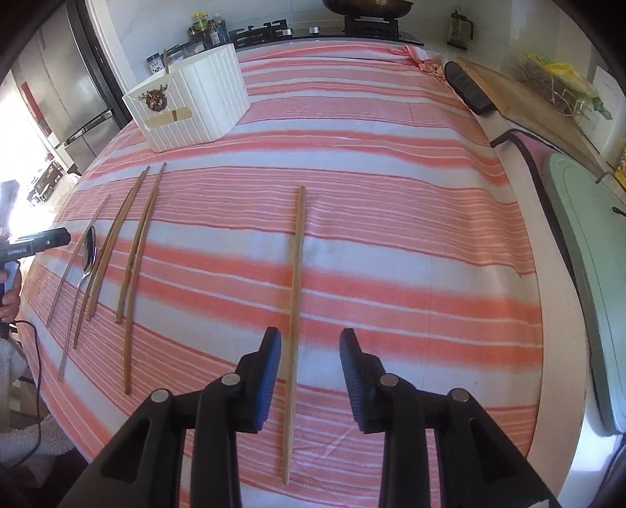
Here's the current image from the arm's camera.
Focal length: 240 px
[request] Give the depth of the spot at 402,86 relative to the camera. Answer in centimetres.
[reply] 32.0
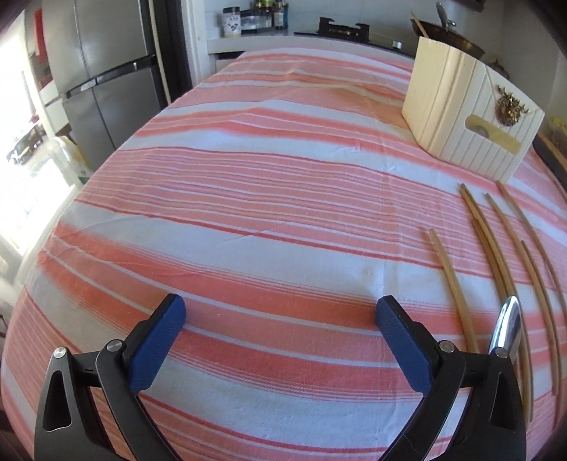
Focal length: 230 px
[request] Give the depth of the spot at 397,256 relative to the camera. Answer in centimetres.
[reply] 12.7
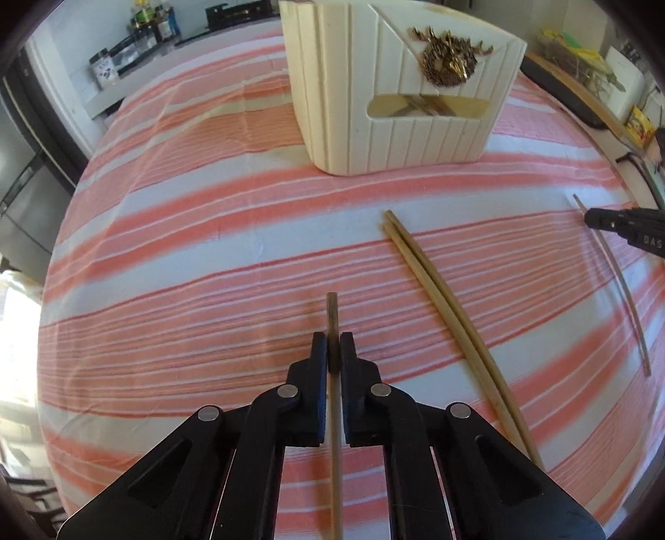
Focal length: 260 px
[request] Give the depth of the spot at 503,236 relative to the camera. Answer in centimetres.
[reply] 15.5
